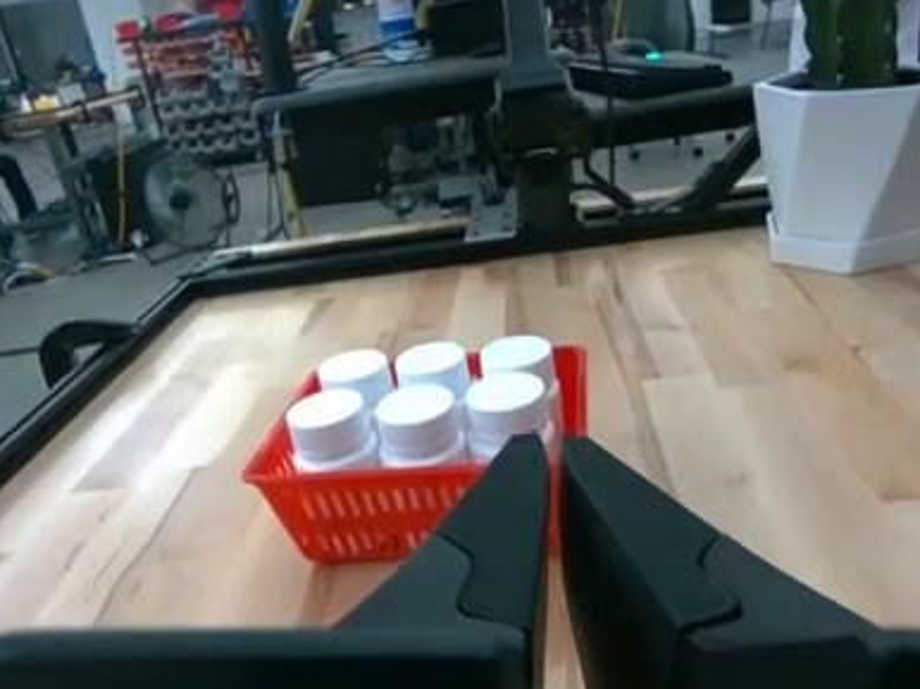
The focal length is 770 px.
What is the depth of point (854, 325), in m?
0.486
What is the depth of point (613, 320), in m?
0.534
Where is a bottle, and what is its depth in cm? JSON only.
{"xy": [334, 437], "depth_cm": 33.0}
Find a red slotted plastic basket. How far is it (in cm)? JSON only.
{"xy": [361, 516], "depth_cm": 33.4}
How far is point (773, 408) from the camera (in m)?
0.410
